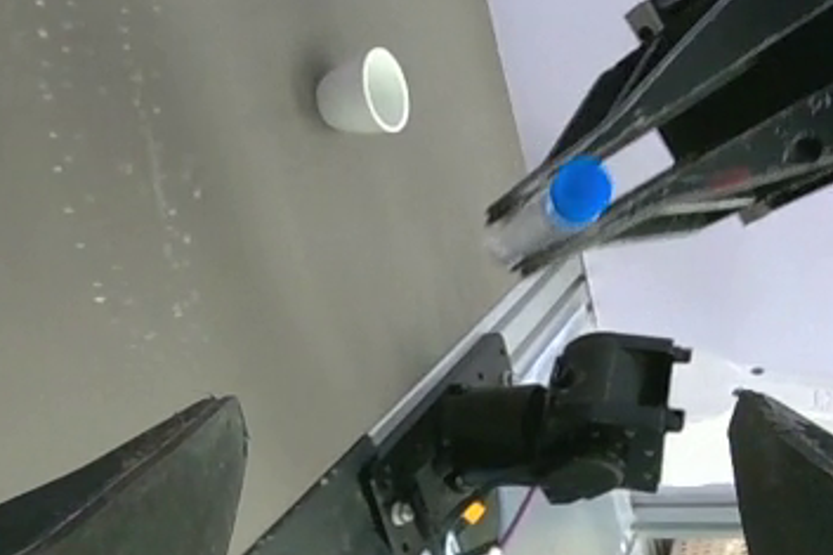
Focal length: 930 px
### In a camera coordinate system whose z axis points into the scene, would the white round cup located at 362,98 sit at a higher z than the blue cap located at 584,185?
yes

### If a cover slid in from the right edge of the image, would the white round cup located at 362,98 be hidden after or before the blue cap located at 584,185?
after

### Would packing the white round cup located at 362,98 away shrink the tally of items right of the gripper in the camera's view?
no

